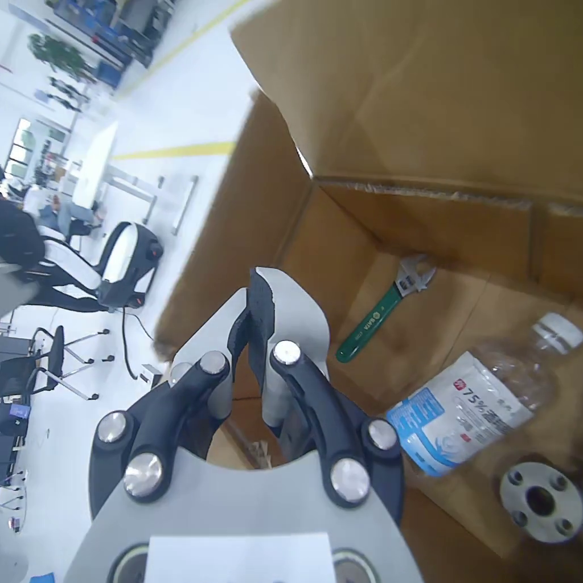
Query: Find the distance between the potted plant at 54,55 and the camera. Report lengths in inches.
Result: ~161.9 inches.
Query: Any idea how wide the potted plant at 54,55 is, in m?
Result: ~0.501 metres.
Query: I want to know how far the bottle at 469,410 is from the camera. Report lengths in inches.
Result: ~7.5 inches.
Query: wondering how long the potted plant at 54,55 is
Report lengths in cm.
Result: ~103.8 centimetres.
